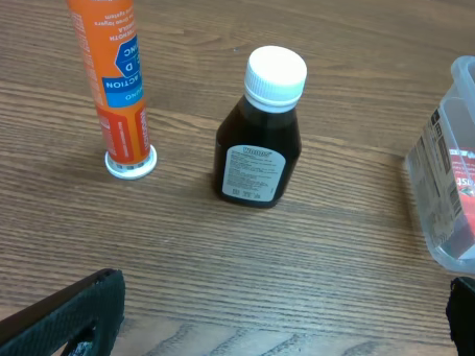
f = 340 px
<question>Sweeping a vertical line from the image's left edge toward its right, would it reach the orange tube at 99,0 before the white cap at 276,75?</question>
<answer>yes</answer>
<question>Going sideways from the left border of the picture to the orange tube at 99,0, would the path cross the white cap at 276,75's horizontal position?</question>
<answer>no</answer>
